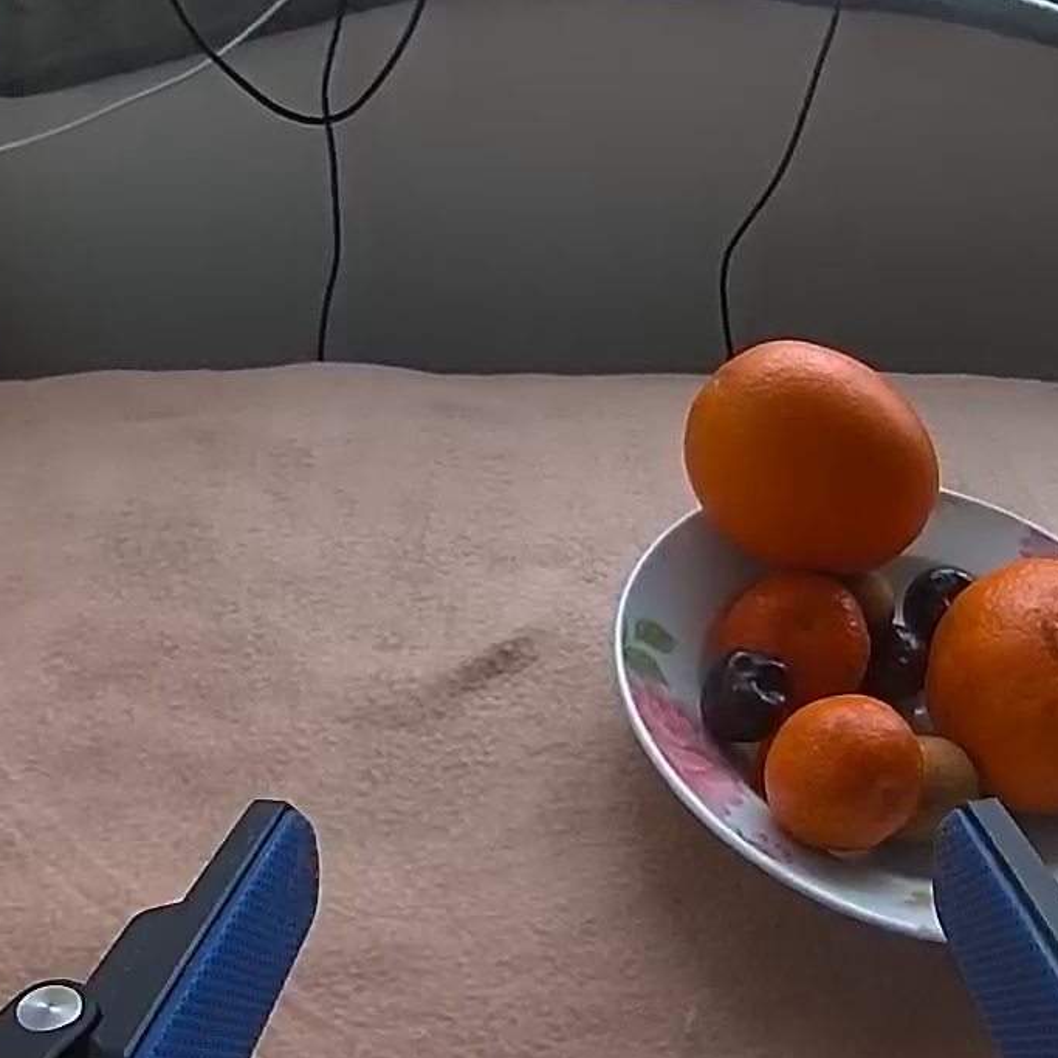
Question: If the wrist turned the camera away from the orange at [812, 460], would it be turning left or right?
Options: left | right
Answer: left

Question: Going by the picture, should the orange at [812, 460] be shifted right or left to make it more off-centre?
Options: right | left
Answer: right

